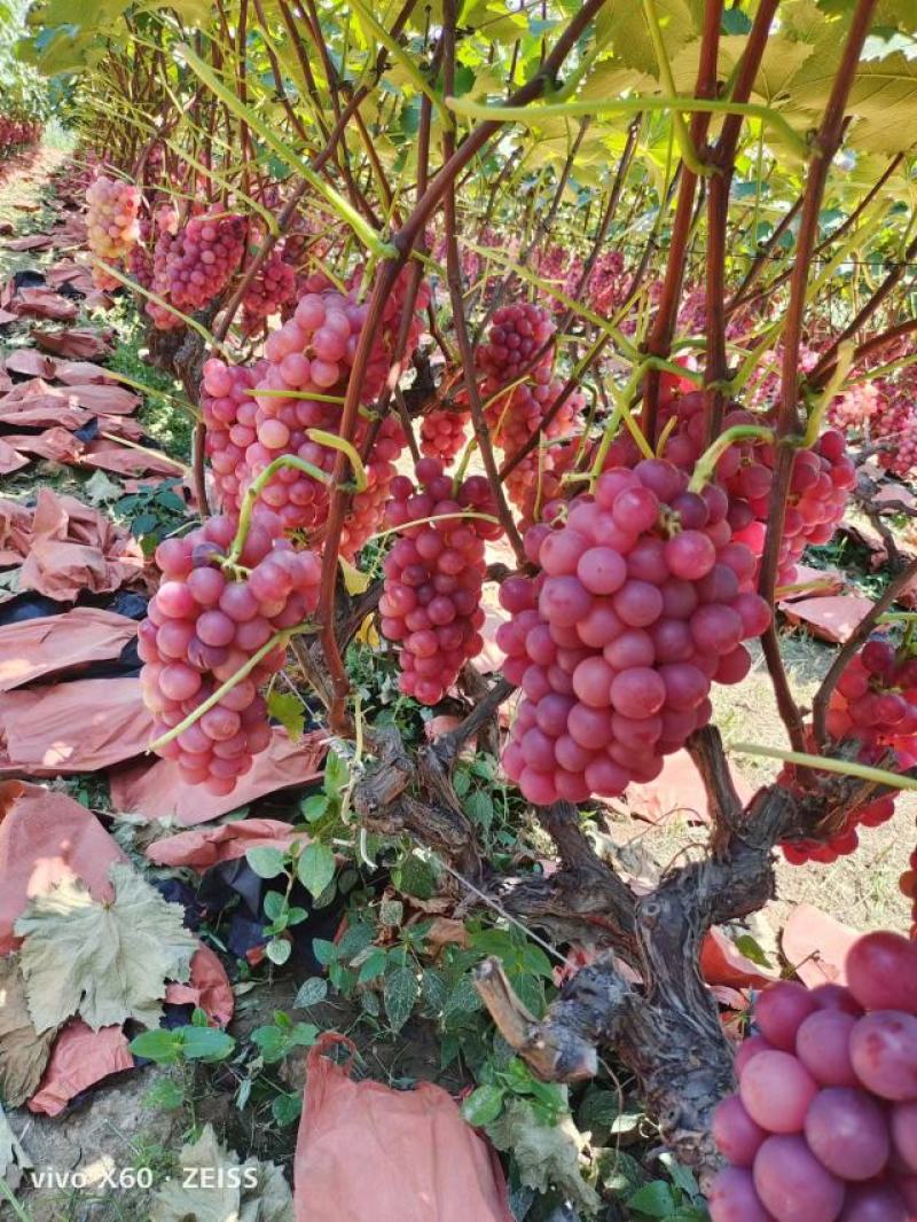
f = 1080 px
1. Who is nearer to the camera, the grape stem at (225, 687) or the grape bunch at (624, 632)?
grape bunch
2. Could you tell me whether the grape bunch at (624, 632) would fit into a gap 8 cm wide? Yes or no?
No
